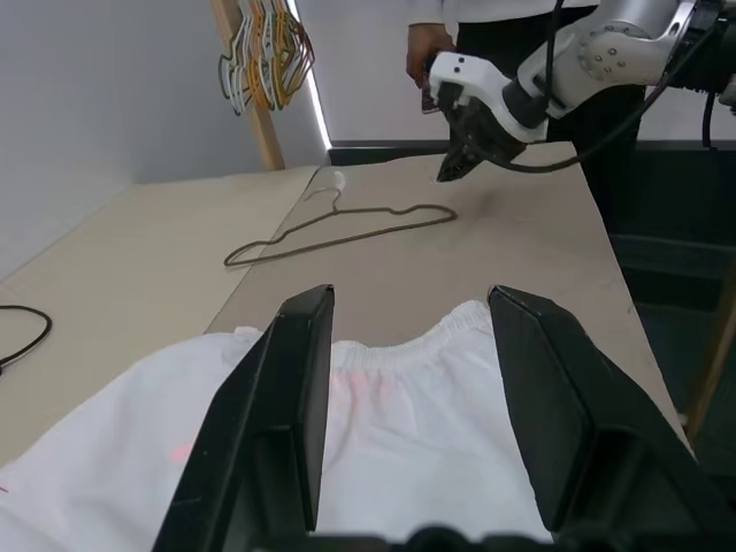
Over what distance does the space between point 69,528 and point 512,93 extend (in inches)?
19.11

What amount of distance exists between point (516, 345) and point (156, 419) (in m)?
0.35

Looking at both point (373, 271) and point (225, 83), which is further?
point (225, 83)

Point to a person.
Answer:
[431,46]

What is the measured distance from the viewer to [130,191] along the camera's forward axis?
90.2 centimetres

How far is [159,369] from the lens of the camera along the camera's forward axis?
396 mm

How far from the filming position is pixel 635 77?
0.34m

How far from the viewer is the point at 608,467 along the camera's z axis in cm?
6.4

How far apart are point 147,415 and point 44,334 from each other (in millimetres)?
263

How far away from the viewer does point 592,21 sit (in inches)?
13.31

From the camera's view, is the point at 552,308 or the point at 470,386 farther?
the point at 470,386

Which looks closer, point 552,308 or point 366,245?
point 552,308

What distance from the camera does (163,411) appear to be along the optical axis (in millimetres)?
367

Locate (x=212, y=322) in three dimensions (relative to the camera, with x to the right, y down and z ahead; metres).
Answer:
(-0.163, 0.049, 0.486)

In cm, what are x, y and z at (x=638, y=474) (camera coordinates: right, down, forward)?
(3.9, 2.8, 6.3)

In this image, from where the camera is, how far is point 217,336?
41.0 centimetres

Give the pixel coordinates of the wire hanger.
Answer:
(345, 236)

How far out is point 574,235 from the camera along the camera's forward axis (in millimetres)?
469

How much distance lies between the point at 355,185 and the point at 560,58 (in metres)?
0.38
